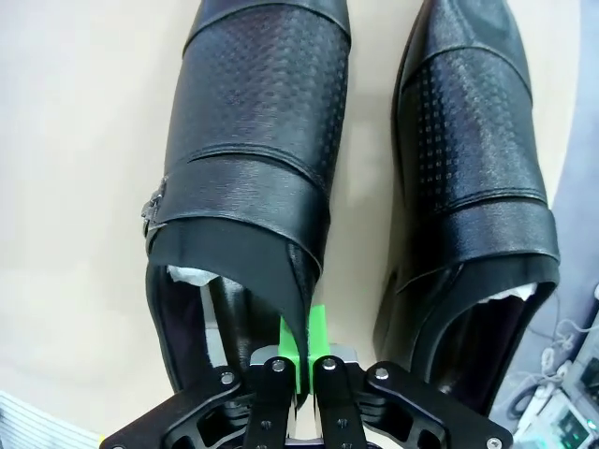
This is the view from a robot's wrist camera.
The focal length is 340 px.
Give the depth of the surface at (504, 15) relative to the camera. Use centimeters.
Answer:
about 13.4 centimeters
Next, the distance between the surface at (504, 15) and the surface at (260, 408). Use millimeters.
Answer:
about 213 millimeters
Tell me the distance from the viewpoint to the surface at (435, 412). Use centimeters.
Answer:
about 7.9 centimeters
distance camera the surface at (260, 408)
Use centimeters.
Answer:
about 8.2 centimeters
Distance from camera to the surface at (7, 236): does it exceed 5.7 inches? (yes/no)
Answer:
yes
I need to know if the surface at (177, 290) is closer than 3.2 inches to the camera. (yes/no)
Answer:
no
